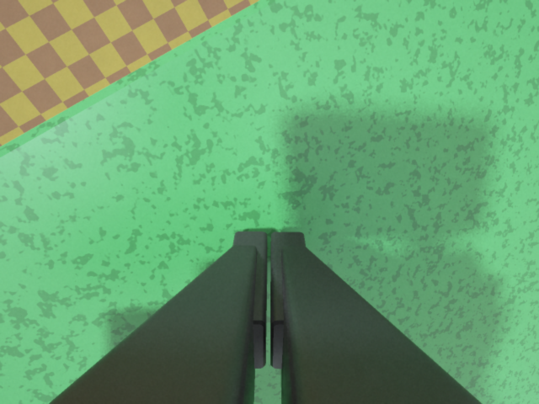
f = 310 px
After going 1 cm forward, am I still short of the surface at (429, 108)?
Yep.
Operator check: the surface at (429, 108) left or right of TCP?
Hmm, right.
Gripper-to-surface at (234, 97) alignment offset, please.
0.8 cm left and 3.7 cm up.
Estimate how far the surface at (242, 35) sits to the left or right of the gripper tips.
Something like 0.6 cm left.
